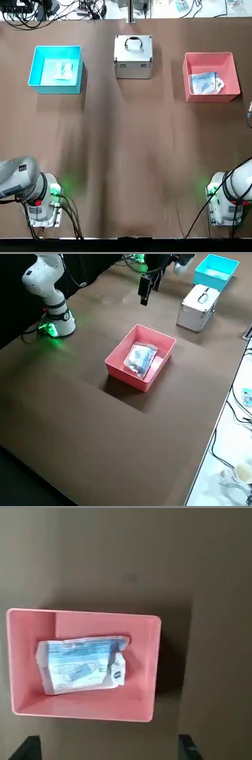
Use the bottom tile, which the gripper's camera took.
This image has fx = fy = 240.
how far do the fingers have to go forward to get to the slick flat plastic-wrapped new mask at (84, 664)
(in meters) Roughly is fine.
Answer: Roughly 0.35 m ahead of the tips.
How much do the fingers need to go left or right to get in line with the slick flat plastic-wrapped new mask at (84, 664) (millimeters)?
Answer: Looks like 77 mm left.
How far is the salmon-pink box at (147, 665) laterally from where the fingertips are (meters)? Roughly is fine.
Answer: Looks like 0.06 m right.
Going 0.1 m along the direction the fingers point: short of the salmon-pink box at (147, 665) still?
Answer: Yes
